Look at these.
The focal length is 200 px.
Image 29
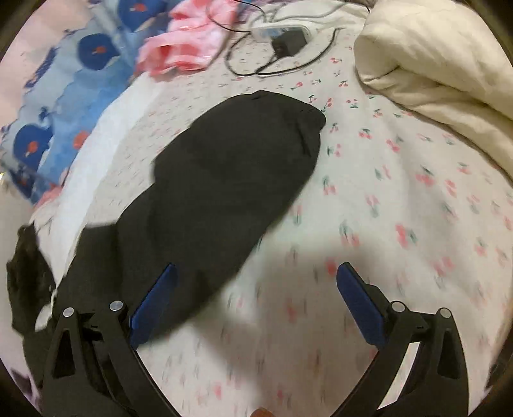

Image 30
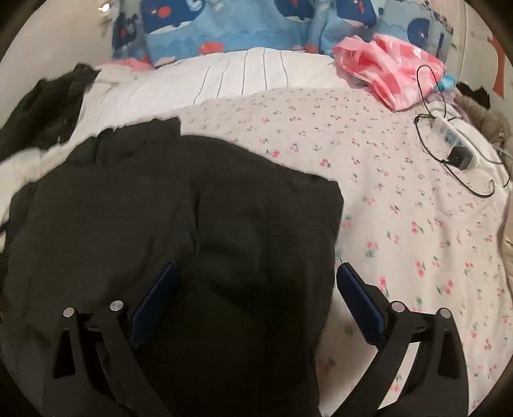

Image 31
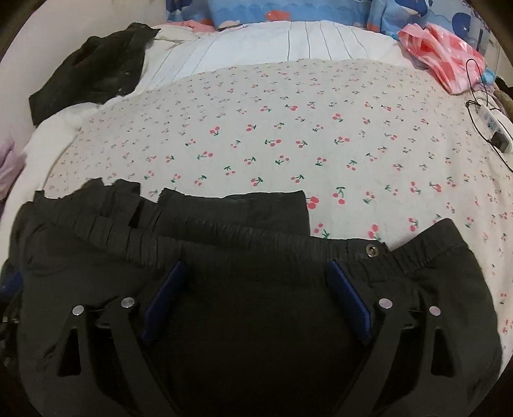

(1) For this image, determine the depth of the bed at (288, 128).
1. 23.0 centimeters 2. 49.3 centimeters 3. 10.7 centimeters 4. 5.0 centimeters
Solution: 1. 23.0 centimeters
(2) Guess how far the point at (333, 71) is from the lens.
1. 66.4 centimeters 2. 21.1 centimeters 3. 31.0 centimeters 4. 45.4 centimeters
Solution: 3. 31.0 centimeters
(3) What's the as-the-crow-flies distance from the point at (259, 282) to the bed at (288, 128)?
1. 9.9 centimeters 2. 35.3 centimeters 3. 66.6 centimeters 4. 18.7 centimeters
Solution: 4. 18.7 centimeters
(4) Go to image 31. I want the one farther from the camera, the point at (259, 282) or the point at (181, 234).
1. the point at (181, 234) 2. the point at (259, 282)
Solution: 1. the point at (181, 234)
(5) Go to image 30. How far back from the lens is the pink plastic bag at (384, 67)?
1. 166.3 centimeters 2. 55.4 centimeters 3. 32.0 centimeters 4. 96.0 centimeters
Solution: 3. 32.0 centimeters
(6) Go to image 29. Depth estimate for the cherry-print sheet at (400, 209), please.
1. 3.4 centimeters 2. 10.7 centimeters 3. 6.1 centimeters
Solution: 2. 10.7 centimeters
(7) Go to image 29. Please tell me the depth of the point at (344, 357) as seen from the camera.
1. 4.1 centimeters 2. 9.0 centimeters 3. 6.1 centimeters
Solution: 2. 9.0 centimeters
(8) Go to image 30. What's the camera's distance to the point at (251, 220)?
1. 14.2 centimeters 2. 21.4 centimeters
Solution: 1. 14.2 centimeters
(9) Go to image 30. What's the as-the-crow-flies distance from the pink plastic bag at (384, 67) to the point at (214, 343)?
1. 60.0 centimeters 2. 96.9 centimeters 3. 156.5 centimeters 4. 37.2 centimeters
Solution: 1. 60.0 centimeters
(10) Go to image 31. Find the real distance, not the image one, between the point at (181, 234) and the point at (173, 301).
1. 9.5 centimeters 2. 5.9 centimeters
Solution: 2. 5.9 centimeters
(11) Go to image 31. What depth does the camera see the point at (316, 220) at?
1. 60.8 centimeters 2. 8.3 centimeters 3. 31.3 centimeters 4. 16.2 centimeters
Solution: 4. 16.2 centimeters
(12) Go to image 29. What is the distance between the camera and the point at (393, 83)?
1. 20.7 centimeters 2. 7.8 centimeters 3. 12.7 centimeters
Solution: 3. 12.7 centimeters
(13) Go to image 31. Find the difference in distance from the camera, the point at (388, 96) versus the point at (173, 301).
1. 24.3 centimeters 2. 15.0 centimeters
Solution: 2. 15.0 centimeters
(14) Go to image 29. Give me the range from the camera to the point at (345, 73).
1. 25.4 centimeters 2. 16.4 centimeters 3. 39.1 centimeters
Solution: 2. 16.4 centimeters
